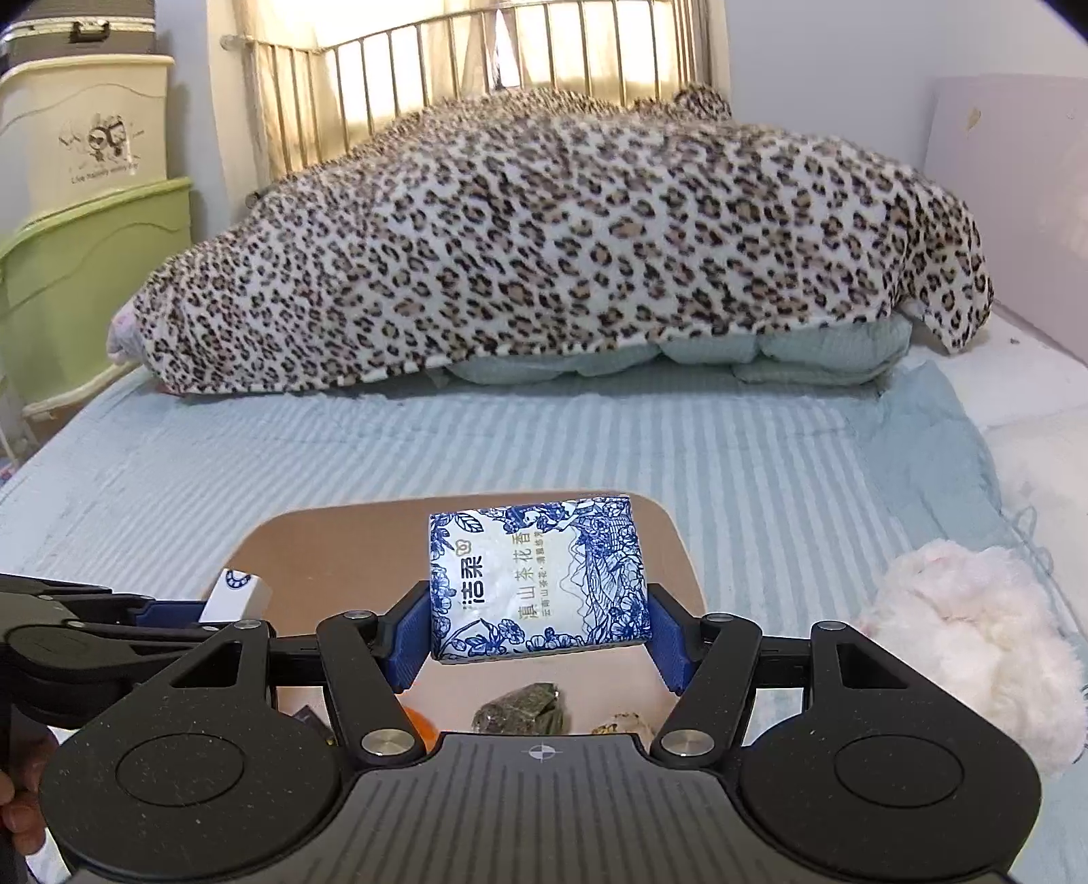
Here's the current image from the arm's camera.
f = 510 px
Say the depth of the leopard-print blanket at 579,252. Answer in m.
Roughly 0.561 metres.
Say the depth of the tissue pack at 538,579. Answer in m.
Roughly 0.128 metres.
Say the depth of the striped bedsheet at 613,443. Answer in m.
Roughly 0.572 metres.
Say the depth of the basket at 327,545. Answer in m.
Roughly 0.350 metres.
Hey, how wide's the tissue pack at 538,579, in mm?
Roughly 55 millimetres.
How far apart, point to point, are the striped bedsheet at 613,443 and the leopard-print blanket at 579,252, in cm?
Roughly 23.0 centimetres.
